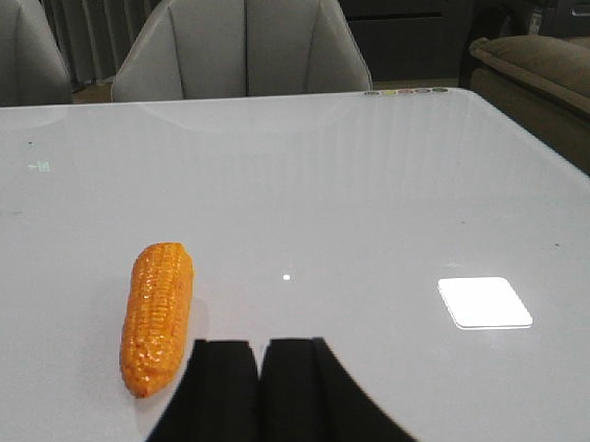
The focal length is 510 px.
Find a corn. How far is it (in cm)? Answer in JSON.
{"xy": [161, 286], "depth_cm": 34.4}
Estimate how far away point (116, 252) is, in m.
0.464
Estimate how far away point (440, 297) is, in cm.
39.3
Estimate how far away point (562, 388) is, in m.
0.314
